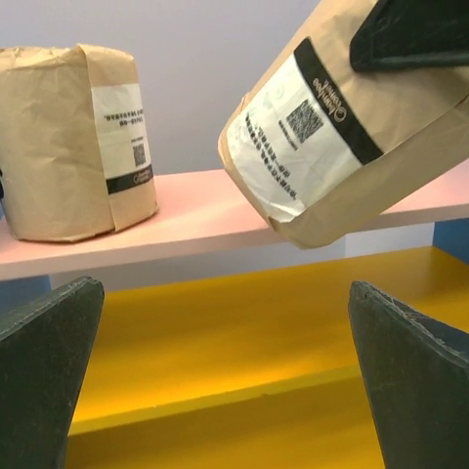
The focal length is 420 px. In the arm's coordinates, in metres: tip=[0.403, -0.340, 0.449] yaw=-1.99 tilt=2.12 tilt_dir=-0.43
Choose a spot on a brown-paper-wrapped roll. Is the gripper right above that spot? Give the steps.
Brown-paper-wrapped roll: pixel (57, 97)
Going straight down, the gripper lands: below the image
Error right in the image ≈ -0.101 m
Error up in the image ≈ 0.124 m
Image right, in the arm's axes = (cos(yaw), sin(yaw)) = (cos(-1.99), sin(-1.99)) = (-0.407, -0.913)
Image up, in the arm's axes = (-sin(yaw), cos(yaw)) = (0.913, -0.407)
Move = error right × image right + error up × image up = -0.101 × (-0.407, -0.913) + 0.124 × (0.913, -0.407) = (0.154, 0.042) m
Target = tip + move = (0.403, -0.340) + (0.154, 0.042) = (0.557, -0.298) m
Length of the move = √(0.154² + 0.042²) = 0.160 m
Lined up (within 0.02 m)? 0.160 ≥ 0.02, so no
